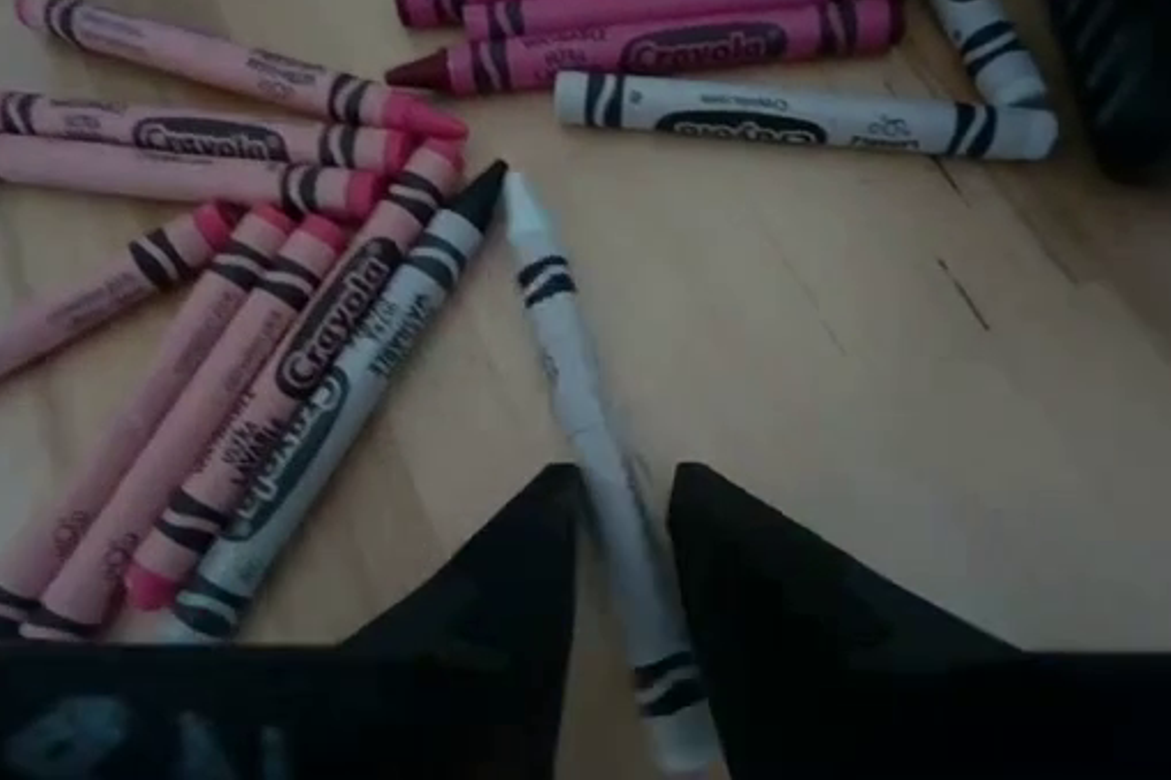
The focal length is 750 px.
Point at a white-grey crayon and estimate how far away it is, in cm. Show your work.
Location: (615, 102)
Edges: (554, 97), (1056, 138)
Size in pixels = √((1056 - 554)² + (138 - 97)²) = 504 px
Actual size ≈ 8.4 cm
Distance from the camera = focal length × actual size / size in pixels = 750 × 8.4 / 504 = 12.5 cm
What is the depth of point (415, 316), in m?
0.118
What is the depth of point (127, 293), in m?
0.125
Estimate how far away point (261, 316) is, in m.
0.120
